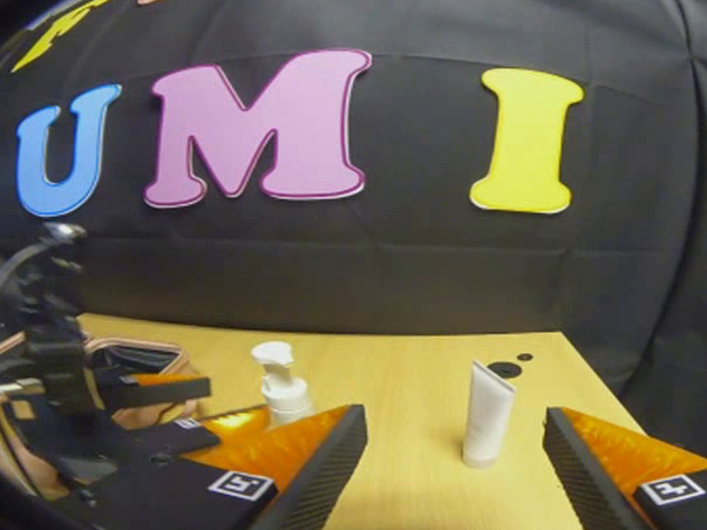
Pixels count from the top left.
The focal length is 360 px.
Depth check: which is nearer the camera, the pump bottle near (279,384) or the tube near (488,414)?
The tube.
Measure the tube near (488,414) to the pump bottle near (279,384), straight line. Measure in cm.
19.6 cm.
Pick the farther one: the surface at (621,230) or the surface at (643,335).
The surface at (643,335).
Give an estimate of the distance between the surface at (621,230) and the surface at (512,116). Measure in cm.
29.1 cm.
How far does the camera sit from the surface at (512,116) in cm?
43.3 cm.
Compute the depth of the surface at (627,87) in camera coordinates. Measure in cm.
36.9 cm.
